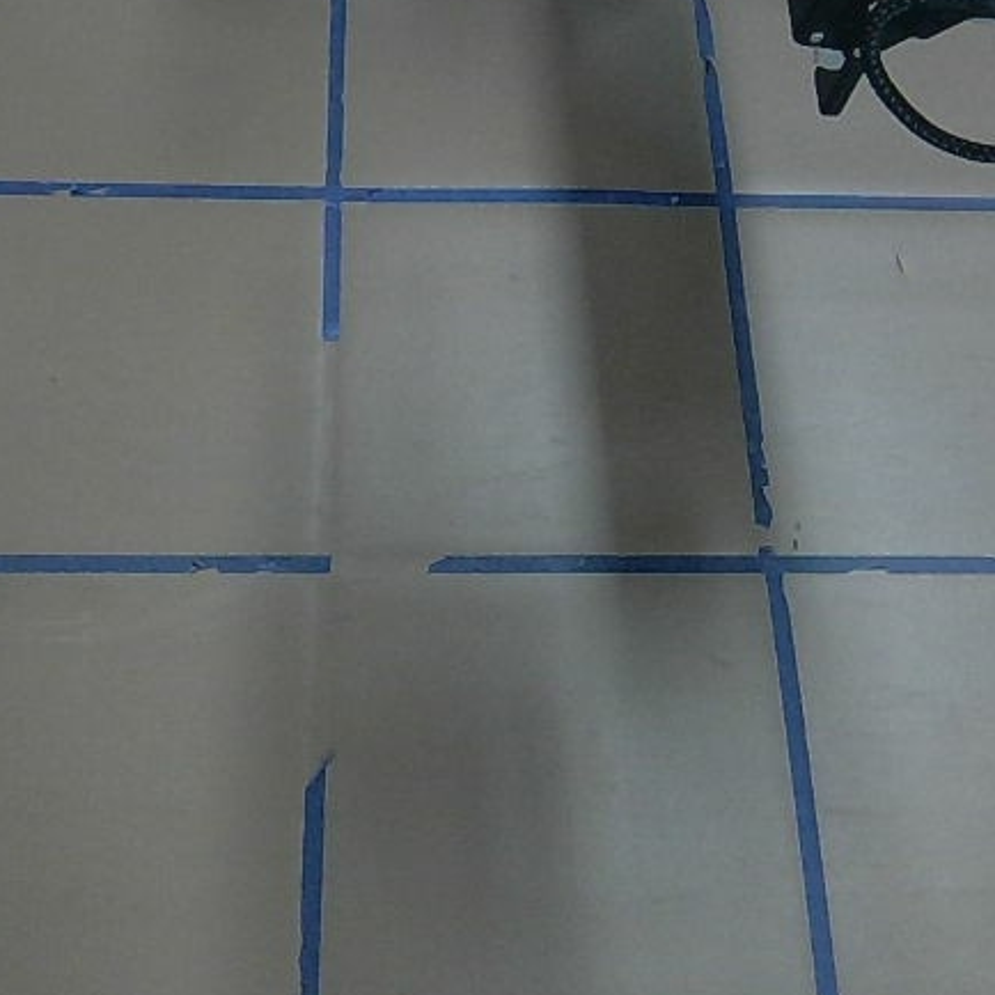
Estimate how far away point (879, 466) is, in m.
0.90
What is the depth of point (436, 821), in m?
0.79
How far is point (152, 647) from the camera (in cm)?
82.8
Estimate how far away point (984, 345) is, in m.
0.94
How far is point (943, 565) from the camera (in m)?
0.87
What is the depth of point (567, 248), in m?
0.96
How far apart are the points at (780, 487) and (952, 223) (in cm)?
21.8
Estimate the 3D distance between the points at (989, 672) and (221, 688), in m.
0.40
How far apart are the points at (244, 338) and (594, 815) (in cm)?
32.8
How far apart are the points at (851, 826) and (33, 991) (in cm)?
40.2
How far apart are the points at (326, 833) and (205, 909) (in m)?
0.07
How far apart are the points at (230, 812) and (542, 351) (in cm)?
30.7
